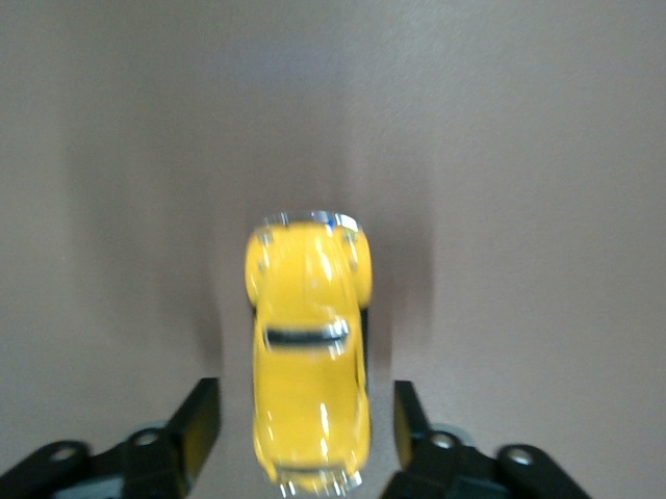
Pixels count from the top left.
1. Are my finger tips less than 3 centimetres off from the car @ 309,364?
nope
